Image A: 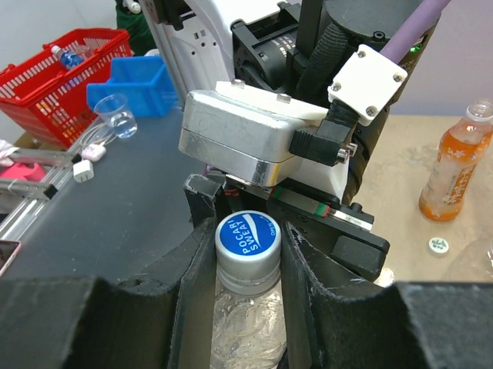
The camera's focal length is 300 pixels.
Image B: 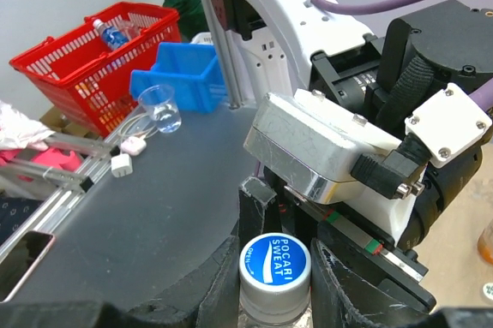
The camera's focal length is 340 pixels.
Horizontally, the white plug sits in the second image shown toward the left.
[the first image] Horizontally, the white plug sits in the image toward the left.
